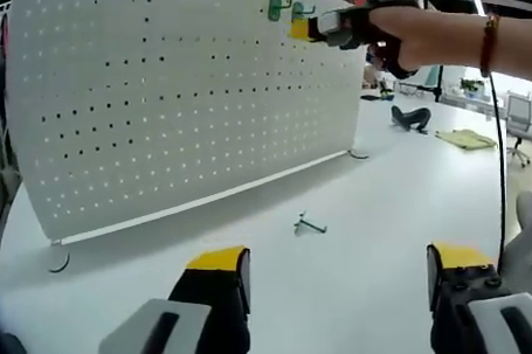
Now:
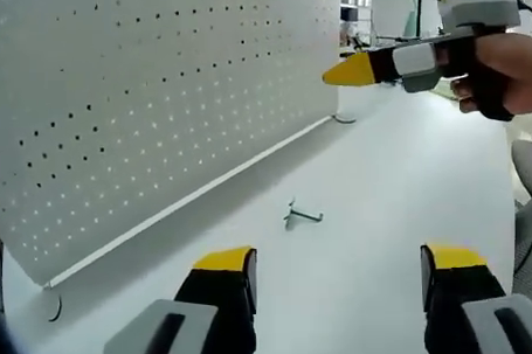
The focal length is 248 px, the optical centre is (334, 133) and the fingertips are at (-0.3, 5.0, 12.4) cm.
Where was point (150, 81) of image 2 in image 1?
[182, 93]
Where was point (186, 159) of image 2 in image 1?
[203, 167]
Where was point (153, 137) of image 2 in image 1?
[178, 142]
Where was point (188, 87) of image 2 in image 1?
[216, 105]
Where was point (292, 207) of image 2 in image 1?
[302, 217]
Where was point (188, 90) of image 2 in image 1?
[215, 108]
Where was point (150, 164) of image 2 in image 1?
[170, 164]
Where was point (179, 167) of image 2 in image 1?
[195, 173]
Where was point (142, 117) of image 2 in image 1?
[170, 122]
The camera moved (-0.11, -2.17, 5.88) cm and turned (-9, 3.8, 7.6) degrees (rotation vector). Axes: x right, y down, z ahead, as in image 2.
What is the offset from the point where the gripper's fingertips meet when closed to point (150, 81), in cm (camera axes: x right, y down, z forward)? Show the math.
In image 1: (182, 93)
Lens distortion: too large to triangulate
Estimated depth ≈ 22.6 cm
Right of the camera ≈ -21.5 cm
Down from the camera ≈ -6.1 cm
From the fingertips = (right, down, depth) - fingertips = (-21.5, -6.1, 22.6) - (-0.3, 5.0, 12.4) = (-21.2, -11.1, 10.2) cm
If I closed now, would that point be between the fingertips? no
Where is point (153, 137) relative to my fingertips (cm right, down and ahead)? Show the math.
In image 1: (178, 142)
Lens distortion: too large to triangulate
Estimated depth ≈ 24.7 cm
Right of the camera ≈ -22.3 cm
Down from the camera ≈ 0.5 cm
From the fingertips = (right, down, depth) - fingertips = (-22.3, 0.5, 24.7) - (-0.3, 5.0, 12.4) = (-22.0, -4.5, 12.3) cm
If I closed now, would that point be between the fingertips? no
